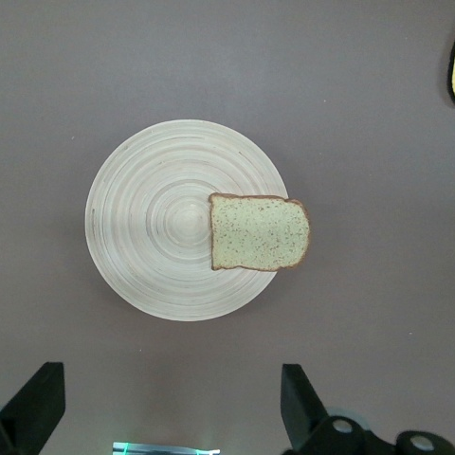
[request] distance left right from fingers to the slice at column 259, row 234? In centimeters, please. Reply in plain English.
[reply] To be in line with the slice at column 259, row 234, the fingertips should slide 9.7 centimeters to the right.
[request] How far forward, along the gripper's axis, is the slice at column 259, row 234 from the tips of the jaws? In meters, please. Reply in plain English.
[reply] To be level with the slice at column 259, row 234, the gripper must still advance 0.367 meters.
